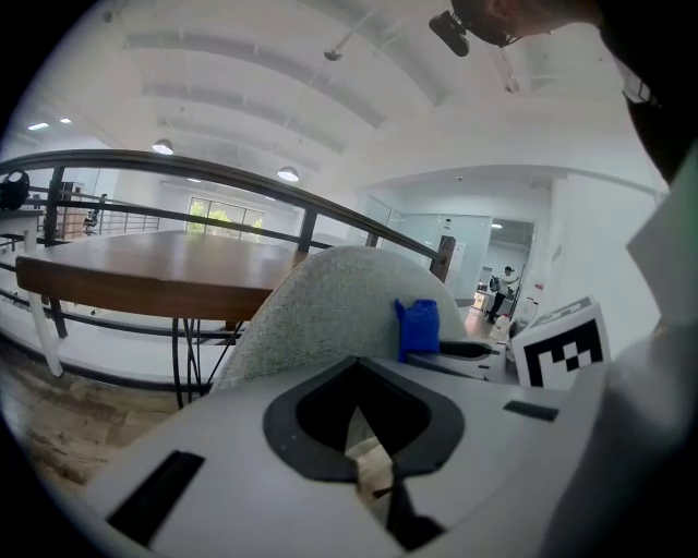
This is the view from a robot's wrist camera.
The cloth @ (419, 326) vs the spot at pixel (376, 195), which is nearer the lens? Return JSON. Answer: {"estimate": "cloth @ (419, 326)"}
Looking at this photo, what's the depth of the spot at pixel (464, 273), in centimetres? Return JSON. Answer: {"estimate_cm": 328.1}
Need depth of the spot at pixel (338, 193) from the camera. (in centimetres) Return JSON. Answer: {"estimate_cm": 417.5}
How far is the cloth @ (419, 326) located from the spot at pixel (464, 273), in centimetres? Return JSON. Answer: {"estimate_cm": 393.8}
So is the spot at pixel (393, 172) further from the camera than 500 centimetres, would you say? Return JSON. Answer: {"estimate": false}
